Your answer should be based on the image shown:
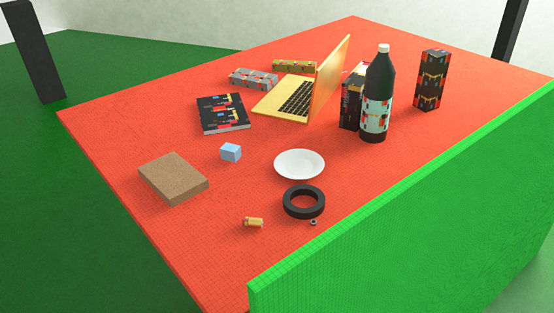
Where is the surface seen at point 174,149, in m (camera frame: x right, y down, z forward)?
(-0.332, -0.022, 1.340)

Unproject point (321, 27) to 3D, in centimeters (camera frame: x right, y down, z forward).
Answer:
(23.5, -69.2, 221.4)

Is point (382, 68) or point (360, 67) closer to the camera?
point (382, 68)

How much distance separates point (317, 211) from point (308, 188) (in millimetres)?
89

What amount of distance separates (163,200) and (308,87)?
2.523ft

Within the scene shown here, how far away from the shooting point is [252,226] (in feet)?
3.413

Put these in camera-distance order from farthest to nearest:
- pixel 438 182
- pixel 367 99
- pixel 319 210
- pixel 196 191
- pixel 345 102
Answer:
pixel 345 102 → pixel 367 99 → pixel 196 191 → pixel 319 210 → pixel 438 182

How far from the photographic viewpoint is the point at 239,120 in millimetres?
1438

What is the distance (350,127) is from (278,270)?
89.4 centimetres

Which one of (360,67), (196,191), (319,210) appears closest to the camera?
(319,210)

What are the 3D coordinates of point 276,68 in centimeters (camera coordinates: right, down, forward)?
(-0.4, -37.9, 177.8)

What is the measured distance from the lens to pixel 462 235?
104.2 centimetres

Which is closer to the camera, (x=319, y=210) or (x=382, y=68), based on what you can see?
(x=319, y=210)

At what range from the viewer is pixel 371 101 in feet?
4.103

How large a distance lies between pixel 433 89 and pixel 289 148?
1.795 ft

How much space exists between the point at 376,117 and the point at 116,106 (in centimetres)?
96.9

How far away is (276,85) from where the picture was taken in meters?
1.659

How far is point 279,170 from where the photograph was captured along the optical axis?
121.4cm

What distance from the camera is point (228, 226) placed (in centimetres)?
105.8

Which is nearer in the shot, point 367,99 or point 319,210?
point 319,210

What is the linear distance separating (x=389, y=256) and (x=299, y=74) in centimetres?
112.3

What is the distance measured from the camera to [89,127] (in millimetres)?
1465

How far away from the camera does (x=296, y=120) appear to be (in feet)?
4.723
